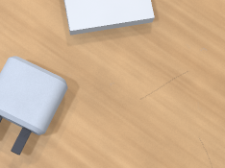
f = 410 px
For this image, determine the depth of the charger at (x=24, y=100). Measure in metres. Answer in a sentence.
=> The distance from the camera to the charger at (x=24, y=100) is 0.262 m.
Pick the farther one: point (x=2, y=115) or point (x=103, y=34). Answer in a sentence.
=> Checking point (x=2, y=115) against point (x=103, y=34), the farther from the camera turns out to be point (x=103, y=34).
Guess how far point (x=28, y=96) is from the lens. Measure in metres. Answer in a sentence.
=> The estimated depth of point (x=28, y=96) from the camera is 0.263 m.
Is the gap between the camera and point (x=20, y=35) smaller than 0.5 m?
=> Yes.
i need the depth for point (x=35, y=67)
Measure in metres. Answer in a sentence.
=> The scene depth at point (x=35, y=67) is 0.269 m.
